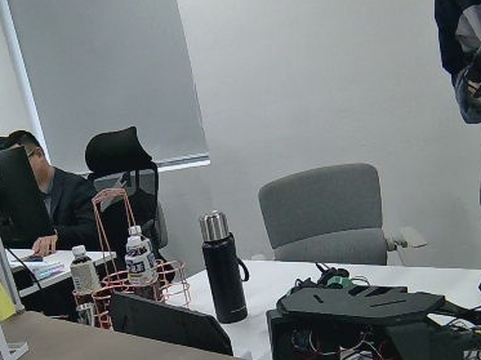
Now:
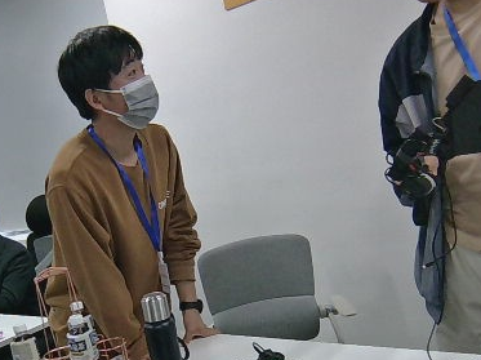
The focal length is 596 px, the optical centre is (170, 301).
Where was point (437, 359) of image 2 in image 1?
out of view
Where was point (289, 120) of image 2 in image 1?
[358, 42]
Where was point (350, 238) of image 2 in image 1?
[422, 168]
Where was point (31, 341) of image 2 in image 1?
[90, 263]
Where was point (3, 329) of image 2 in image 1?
[64, 263]
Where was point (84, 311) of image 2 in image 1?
[142, 235]
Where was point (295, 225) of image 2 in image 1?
[363, 154]
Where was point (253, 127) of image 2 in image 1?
[319, 52]
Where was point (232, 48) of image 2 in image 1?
out of view
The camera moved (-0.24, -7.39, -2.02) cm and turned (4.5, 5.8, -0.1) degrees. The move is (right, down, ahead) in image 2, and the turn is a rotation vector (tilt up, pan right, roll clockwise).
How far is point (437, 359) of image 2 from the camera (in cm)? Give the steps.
Match in image 1: out of view, so can't triangulate
Depth by eye ≈ 126.4 cm
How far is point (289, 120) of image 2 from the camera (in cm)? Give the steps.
Match in image 1: (358, 42)
Lens distortion: small
Corrected for the turn = (358, 42) rotated by (-4.5, -5.8, 0.1) degrees = (289, 102)
Shift in y = 102 − 120 = -18 px
Pixels from centre = 102 − 301 = -199 px
Depth = (focal length × move down − pixels from centre × move ahead) ÷ shift = (596 × (-7.39) − (-199) × (-2.02)) ÷ (-18) = (-4404.44 − 401.98) ÷ (-18) = -4806.42 ÷ (-18) = 267.0 cm
